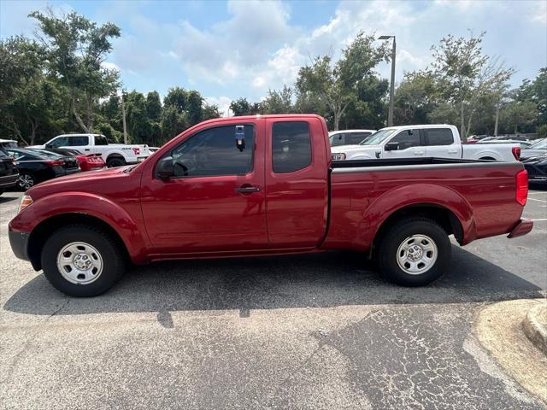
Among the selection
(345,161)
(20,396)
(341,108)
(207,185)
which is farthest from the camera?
(341,108)

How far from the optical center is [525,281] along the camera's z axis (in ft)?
13.0

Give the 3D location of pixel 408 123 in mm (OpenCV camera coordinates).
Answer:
(20312, -12238, 50219)

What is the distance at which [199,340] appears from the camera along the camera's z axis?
2850mm

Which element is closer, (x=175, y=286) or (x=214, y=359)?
(x=214, y=359)

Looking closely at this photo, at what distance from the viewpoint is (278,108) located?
138ft

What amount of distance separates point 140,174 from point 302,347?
230 cm

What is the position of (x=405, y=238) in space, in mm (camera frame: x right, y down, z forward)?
(1441, 368, 3654)

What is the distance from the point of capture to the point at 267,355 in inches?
104

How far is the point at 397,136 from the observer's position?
32.0 feet

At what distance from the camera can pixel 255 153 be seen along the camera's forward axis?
3508 millimetres

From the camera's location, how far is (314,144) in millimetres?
3578

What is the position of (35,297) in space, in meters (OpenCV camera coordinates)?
(-2.60, 1.01, 3.65)

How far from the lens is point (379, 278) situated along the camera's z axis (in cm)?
400

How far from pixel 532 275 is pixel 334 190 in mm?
2798

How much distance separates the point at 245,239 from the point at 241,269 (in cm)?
83

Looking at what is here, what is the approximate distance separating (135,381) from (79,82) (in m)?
26.1

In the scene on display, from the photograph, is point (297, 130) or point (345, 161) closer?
point (297, 130)

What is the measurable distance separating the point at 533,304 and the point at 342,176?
2.31m

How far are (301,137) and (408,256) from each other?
5.84 feet

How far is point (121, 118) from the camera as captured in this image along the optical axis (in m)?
41.0

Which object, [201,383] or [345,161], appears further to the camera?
[345,161]

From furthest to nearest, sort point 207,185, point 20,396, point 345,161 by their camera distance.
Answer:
point 345,161 > point 207,185 > point 20,396
